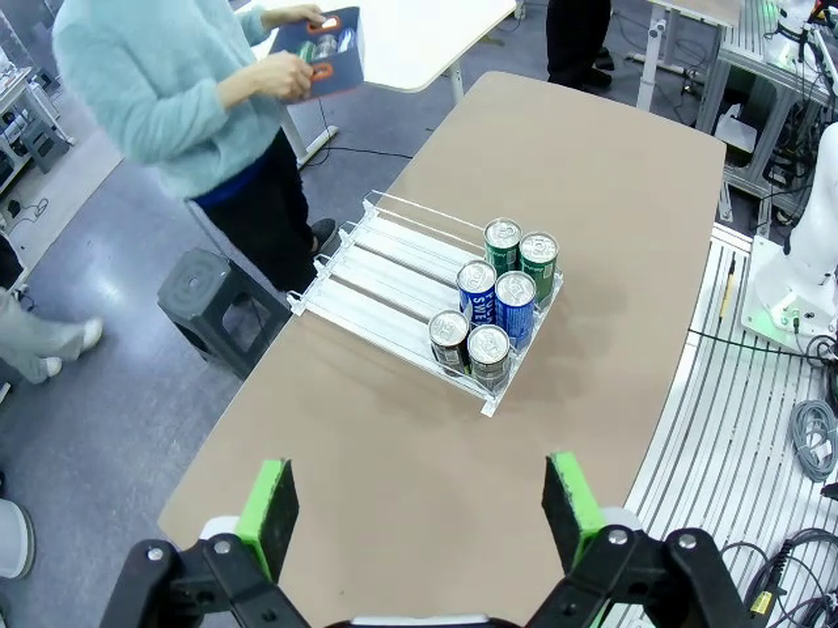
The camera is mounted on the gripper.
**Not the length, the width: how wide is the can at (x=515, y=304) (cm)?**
4.9 cm or so.

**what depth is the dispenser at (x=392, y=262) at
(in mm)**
About 796 mm.

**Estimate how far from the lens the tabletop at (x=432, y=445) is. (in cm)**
Somewhere near 64.4 cm.

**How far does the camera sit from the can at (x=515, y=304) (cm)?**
Roughly 56.9 cm from the viewpoint.

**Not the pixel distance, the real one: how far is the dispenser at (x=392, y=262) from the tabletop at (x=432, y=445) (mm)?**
I'd say 319 mm.

